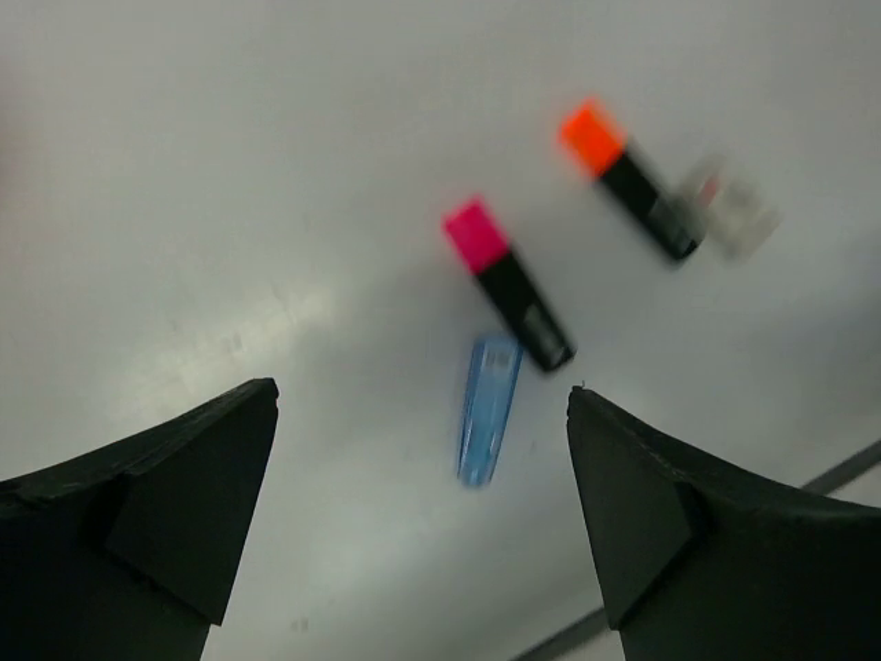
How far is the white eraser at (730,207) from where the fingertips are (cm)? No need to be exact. 25 centimetres
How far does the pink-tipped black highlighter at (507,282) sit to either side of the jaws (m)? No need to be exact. 0.04 metres to the right
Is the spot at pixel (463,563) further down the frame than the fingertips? yes
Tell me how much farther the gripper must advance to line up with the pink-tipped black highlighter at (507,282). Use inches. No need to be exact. 5 inches
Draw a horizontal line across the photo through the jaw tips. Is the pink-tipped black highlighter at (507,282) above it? yes
